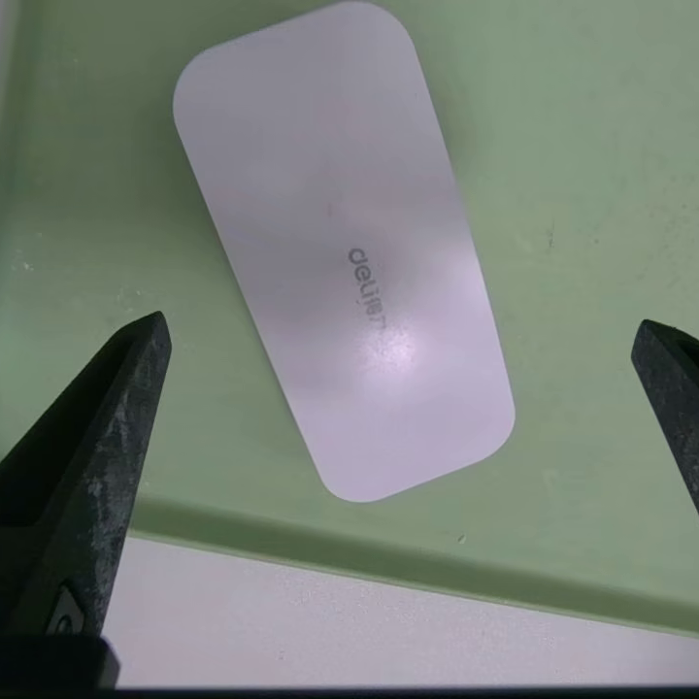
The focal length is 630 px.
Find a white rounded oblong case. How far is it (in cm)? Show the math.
Pixel: (343, 253)
Endpoints: (242, 293), (464, 211)
Size in pixels = √((464 - 242)² + (293 - 211)²) = 237 px
Real size ≈ 6.1 cm
Depth = focal length × real size / size in pixels = 630 × 6.1 / 237 = 16.2 cm
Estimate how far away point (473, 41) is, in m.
0.177
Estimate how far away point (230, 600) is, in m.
0.220
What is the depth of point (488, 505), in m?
0.224
